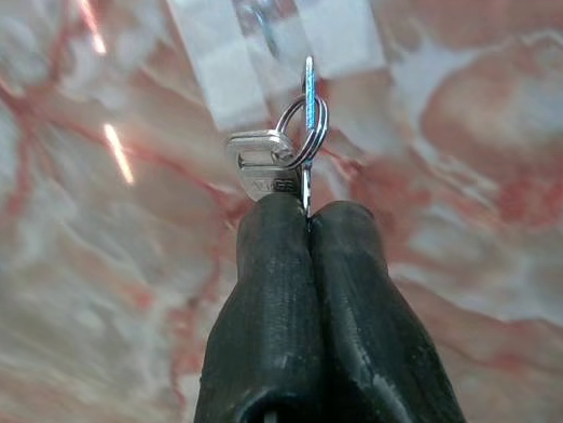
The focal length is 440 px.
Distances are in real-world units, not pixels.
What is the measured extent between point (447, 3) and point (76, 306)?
0.34m

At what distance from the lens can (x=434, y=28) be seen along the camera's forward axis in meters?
0.22

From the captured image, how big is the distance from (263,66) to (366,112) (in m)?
0.06

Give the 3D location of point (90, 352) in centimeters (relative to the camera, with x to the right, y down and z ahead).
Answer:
(-16.9, 12.5, 38.1)

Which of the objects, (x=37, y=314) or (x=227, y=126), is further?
(x=37, y=314)

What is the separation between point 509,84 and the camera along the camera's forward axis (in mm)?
225

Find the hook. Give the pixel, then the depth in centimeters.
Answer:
(264, 21), 23.1 centimeters

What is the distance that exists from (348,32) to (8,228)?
0.29 meters

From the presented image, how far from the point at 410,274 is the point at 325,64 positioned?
5.70 inches

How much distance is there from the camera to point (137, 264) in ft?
1.07

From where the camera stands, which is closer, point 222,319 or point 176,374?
point 222,319

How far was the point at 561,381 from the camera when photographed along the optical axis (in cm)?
30.2

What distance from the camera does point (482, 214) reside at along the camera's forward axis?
258 millimetres

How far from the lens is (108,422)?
42.3 cm

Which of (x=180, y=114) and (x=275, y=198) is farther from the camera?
(x=180, y=114)

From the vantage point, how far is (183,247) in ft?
1.02

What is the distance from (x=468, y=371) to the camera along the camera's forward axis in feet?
1.03

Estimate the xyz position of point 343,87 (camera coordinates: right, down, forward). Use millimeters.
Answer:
(35, -68, 240)

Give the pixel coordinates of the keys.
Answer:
(282, 147)
